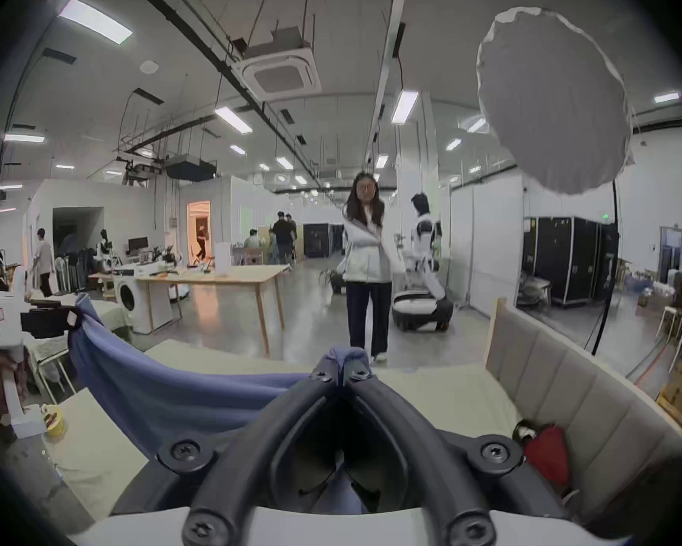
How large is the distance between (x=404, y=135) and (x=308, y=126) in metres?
3.607

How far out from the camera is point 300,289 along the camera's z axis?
445.0cm

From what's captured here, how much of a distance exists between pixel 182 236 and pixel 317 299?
606.4cm

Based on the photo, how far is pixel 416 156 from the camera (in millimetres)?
5166

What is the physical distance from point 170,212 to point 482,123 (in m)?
10.931

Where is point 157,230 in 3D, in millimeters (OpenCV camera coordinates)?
(-6215, -1408, 5764)

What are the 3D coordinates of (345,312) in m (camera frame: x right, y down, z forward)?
(0.062, 0.567, 3.167)

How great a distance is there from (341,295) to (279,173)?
613.0 cm

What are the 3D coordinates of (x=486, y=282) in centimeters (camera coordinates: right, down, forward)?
(195.1, 14.0, 258.8)

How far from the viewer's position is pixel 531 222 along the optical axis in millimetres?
3120

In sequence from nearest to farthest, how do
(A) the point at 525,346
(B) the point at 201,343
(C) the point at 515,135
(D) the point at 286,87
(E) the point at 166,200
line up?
1. (A) the point at 525,346
2. (C) the point at 515,135
3. (B) the point at 201,343
4. (D) the point at 286,87
5. (E) the point at 166,200

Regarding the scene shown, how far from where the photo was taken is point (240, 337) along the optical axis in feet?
7.779

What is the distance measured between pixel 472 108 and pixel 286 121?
6120 millimetres

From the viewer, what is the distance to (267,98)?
260.2 centimetres

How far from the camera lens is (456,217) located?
339.0cm

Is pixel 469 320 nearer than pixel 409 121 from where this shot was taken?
Yes

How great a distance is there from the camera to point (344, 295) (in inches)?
155.37

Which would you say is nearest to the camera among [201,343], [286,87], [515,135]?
[515,135]

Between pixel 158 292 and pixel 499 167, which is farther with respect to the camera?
pixel 499 167

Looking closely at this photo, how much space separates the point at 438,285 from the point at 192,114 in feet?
22.287

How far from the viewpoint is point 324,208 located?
7.971 m

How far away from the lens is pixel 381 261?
170.3cm

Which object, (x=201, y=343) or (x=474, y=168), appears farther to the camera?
(x=474, y=168)
